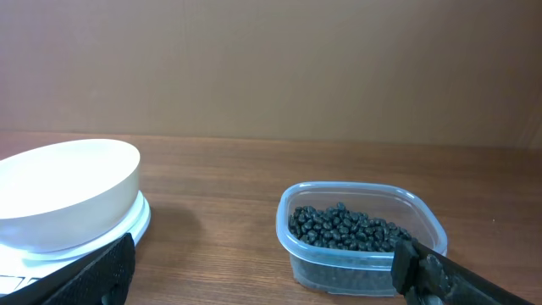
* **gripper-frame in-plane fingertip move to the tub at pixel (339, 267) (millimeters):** right by 61 / down by 119
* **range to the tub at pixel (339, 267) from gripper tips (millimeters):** 169
